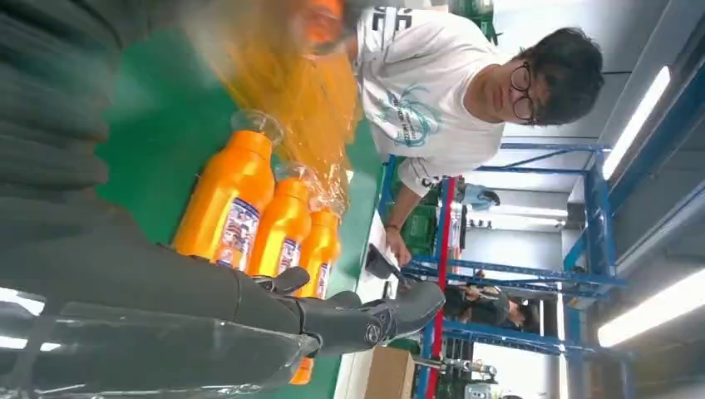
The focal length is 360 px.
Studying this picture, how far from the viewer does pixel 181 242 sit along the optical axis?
33.6cm

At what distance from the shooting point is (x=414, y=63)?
0.930 m

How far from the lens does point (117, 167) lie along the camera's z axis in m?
0.295

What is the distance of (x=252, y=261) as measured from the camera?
1.408 ft

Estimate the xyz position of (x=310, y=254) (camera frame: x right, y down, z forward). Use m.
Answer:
(-0.064, 0.080, 0.547)

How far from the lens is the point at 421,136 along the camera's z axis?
1.044 meters

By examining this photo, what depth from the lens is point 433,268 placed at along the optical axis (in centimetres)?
280.8

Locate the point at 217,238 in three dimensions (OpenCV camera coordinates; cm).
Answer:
(-12.8, 3.5, 33.9)

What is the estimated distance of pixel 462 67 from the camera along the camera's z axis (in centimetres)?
88.9

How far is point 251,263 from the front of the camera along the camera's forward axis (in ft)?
1.404

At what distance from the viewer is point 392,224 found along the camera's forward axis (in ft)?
4.231
